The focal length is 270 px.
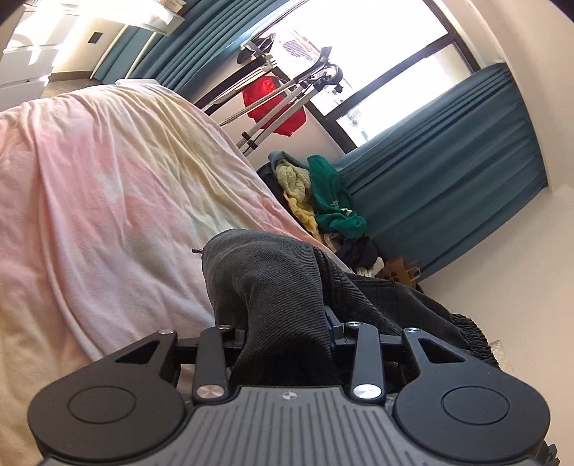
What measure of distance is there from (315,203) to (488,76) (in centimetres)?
172.0

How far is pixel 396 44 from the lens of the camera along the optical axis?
146.1 cm

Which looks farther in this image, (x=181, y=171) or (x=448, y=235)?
(x=448, y=235)

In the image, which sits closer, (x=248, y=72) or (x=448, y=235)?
(x=248, y=72)

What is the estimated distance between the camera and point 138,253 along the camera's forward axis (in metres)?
0.30

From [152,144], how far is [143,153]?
46 mm

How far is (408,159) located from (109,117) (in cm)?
182.0

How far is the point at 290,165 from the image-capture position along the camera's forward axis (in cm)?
158.6

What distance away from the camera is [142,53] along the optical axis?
125.5 cm

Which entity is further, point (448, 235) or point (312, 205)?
point (448, 235)

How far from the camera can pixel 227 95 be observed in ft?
3.61

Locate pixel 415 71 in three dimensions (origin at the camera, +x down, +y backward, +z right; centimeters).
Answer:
(-136.2, -153.1, 94.5)

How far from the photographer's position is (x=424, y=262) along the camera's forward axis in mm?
2171

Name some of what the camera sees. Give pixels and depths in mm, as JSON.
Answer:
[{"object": "bed", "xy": [107, 172], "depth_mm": 309}]

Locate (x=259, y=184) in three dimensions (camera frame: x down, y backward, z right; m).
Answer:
(-0.178, -0.704, -0.085)

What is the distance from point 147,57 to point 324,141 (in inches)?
57.45

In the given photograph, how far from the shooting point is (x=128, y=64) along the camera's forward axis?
131.0 centimetres

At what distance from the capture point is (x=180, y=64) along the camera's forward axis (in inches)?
54.31
